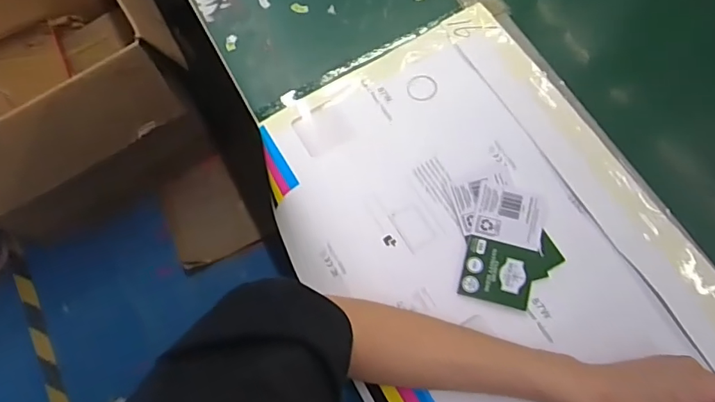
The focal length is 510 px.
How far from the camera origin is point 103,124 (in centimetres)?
105.6

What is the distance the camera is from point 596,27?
1.080 meters

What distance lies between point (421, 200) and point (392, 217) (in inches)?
1.48

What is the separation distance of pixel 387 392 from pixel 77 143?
89.5 centimetres

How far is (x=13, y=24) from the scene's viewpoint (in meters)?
1.209

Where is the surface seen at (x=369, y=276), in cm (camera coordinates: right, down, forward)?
(1.3, 7.9, 53.2)

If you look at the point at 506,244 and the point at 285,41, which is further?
the point at 285,41

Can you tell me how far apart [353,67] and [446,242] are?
0.242 metres

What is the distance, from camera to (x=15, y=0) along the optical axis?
1183 mm

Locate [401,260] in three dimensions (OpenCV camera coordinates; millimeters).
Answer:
(46, 62, 533)

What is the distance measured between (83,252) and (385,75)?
108.5 cm

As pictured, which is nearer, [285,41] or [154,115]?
[285,41]

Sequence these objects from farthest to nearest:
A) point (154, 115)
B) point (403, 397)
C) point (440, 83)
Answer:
point (154, 115)
point (440, 83)
point (403, 397)

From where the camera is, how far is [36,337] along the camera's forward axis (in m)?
1.274

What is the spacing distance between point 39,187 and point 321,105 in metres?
0.797

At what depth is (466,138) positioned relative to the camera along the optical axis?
57.4 cm

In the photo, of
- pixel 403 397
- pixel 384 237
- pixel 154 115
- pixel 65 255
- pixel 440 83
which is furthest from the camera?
pixel 65 255

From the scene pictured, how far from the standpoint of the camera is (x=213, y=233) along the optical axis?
133.5 cm

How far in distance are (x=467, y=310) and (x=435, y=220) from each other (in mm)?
99

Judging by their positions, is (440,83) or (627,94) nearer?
(440,83)

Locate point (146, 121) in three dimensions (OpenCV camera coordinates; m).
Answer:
(-0.448, -0.168, 1.079)

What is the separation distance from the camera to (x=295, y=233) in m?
0.571

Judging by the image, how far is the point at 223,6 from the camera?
664mm
